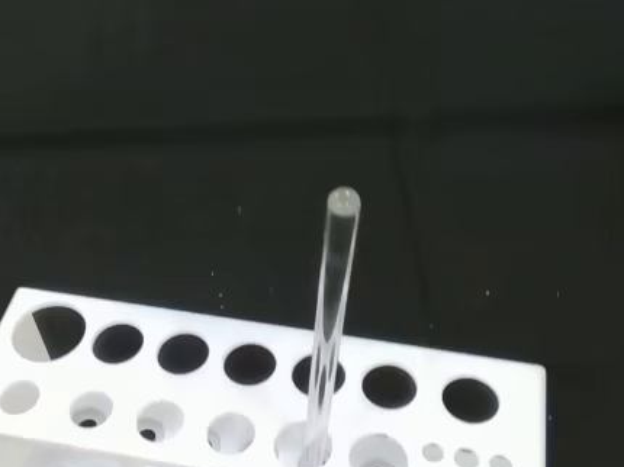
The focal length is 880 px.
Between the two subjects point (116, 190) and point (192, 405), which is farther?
point (116, 190)

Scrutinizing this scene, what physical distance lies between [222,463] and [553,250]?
0.263 meters

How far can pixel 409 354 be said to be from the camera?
0.363 meters

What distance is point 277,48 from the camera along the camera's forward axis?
0.640 m

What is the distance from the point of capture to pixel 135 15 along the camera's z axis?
66.8 centimetres

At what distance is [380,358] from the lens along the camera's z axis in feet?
1.190

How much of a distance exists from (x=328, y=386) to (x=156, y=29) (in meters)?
0.447

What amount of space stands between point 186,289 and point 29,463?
0.133 metres

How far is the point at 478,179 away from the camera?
1.814ft

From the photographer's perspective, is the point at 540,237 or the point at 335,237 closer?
the point at 335,237

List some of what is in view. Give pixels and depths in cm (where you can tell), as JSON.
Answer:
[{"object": "glass rod", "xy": [331, 318]}, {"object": "white test tube rack", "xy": [225, 454], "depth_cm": 33.3}]

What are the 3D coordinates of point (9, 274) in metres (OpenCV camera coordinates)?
(-0.174, 0.024, 0.502)

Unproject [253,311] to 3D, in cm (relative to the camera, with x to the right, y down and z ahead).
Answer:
(-3.2, 4.3, 48.6)

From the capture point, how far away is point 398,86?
612mm

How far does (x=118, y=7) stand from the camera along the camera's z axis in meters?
0.674

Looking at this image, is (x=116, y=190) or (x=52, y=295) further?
(x=116, y=190)

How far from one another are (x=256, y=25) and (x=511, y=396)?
1.301 ft

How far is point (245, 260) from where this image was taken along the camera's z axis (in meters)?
0.509
